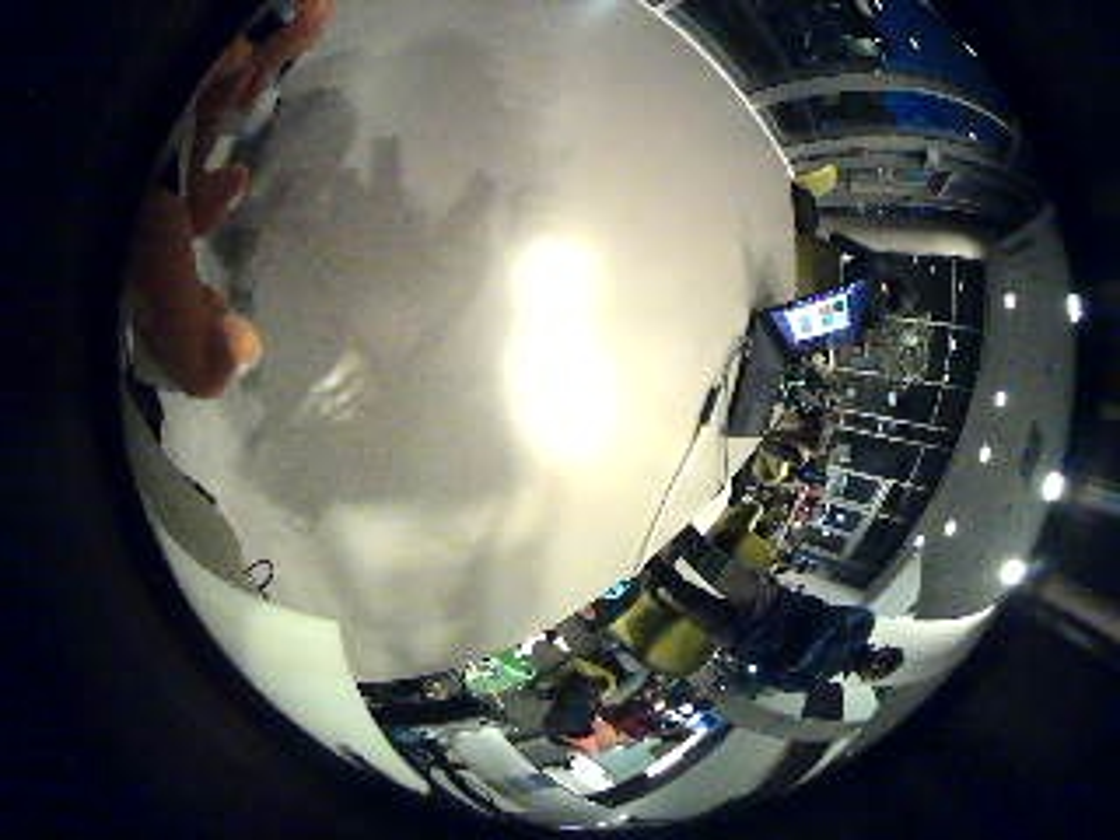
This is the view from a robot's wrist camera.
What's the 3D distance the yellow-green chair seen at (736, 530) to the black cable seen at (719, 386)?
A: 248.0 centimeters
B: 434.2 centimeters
A
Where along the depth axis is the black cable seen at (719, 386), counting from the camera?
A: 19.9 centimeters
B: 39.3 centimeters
B
